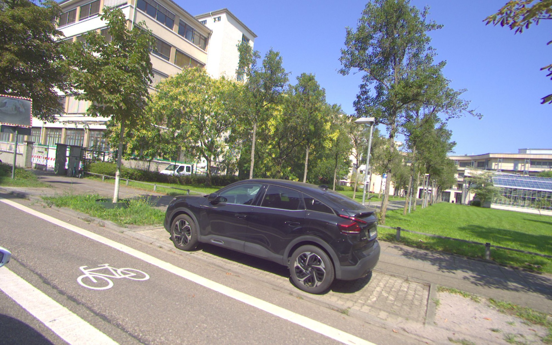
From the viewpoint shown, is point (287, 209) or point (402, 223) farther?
point (402, 223)

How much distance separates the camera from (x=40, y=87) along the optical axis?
1377 cm

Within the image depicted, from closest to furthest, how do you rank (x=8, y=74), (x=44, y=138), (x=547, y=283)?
(x=547, y=283) → (x=8, y=74) → (x=44, y=138)

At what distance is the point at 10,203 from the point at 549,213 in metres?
62.2

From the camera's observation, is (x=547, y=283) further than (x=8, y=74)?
No

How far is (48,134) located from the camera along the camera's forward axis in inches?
1582

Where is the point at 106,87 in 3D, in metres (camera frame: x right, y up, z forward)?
(-4.58, 2.39, 7.60)

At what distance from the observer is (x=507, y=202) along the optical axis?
1865 inches

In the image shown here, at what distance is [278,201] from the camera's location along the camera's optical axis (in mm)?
4657

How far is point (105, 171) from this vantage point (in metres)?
17.0

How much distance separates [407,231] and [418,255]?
3.13 m

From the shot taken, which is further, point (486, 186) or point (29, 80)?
point (486, 186)

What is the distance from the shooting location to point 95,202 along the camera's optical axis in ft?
29.1

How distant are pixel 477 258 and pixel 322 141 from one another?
16380mm

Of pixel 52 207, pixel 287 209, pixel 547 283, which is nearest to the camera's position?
pixel 287 209

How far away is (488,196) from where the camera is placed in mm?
43852

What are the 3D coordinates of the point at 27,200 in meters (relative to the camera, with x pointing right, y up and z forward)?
(-7.66, -0.59, 8.70)

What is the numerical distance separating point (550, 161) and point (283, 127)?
92.6 m

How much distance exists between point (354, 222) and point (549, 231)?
2031 centimetres

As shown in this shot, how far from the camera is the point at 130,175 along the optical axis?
1831 cm

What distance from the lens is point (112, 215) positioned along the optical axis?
7.26 m

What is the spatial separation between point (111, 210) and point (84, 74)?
3459mm

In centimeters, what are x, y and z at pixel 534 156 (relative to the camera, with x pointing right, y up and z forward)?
(7040, 614, 7782)
